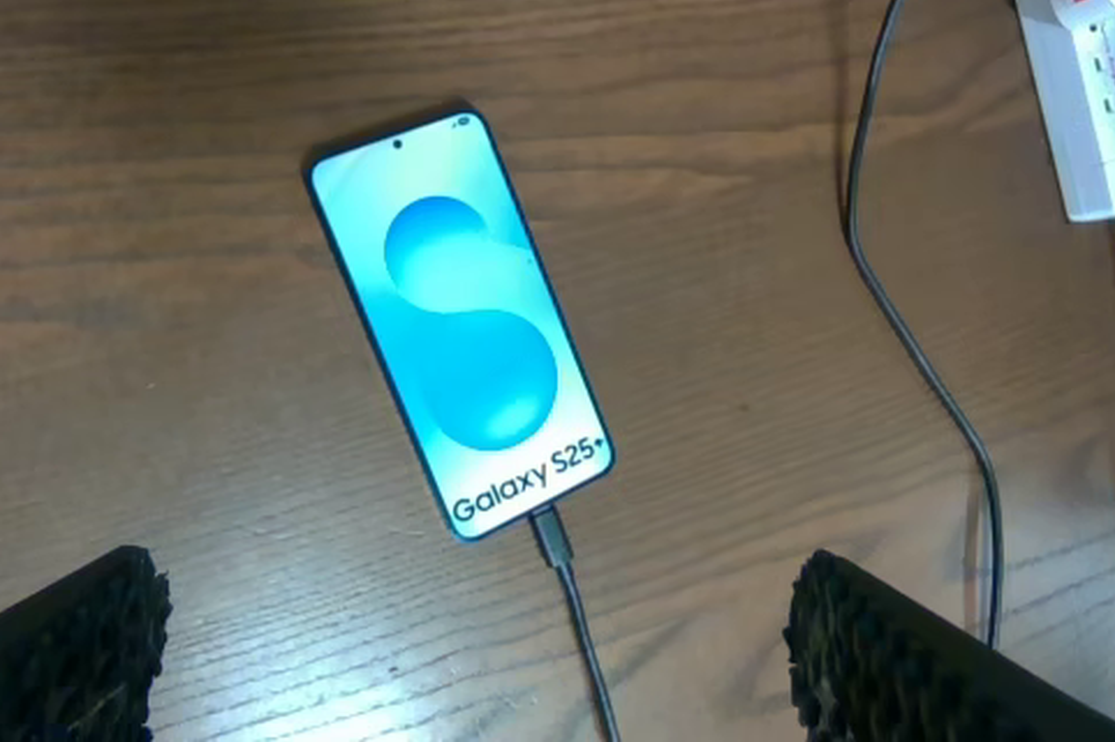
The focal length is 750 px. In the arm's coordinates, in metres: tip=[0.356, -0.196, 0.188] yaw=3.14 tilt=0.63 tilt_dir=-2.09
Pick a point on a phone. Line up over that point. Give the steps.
Phone: pixel (410, 186)
Spot straight below the gripper: (302, 457)
Error right in the image ≈ 0.036 m
Error up in the image ≈ 0.103 m
Image right, in the arm's axes = (cos(yaw), sin(yaw)) = (cos(3.14), sin(3.14)) = (-1.000, 0.002)
Image up, in the arm's axes = (-sin(yaw), cos(yaw)) = (-0.002, -1.000)
Move = error right * image right + error up * image up = 0.036 * (-1.000, 0.002) + 0.103 * (-0.002, -1.000) = (-0.036, -0.103) m
Target = tip + move = (0.356, -0.196) + (-0.036, -0.103) = (0.320, -0.299) m
Length of the move = sqrt((-0.036)^2 + (-0.103)^2) = 0.109 m
Lined up already (within 0.02 m)? 0.109 >= 0.02, so no
